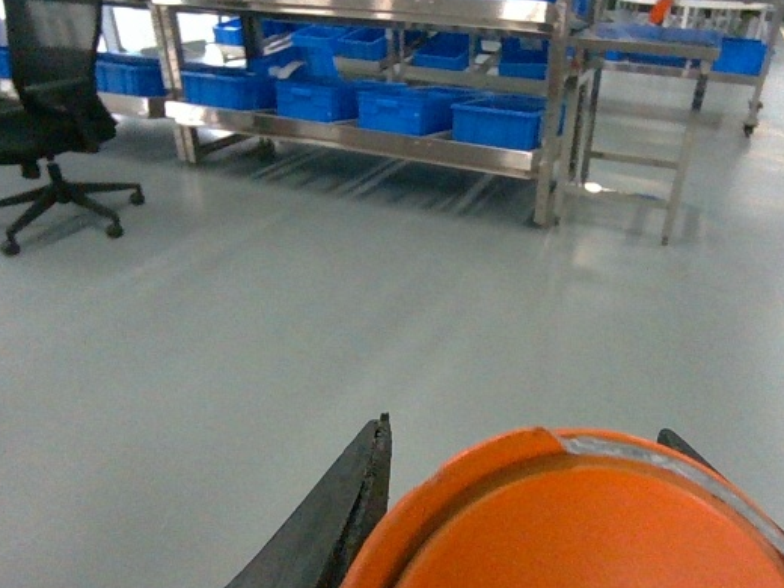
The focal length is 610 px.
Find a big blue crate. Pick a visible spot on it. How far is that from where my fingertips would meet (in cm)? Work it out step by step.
Where the fingertips would meet: at (500, 438), depth ≈ 10.1 cm
Big blue crate: at (505, 121), depth ≈ 237.1 cm
Forward = object depth - fingertip depth = 237.1 - 10.1 = 227.0 cm
Right of the fingertips ≈ 22.2 cm
Down from the fingertips ≈ -72.8 cm
Total distance = √(forward² + right² + down²) = √(227.0² + 22.2² + (-72.8)²) = 239.4 cm
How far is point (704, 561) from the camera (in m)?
0.067
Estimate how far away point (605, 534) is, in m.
0.067
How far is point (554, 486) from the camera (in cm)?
7.0
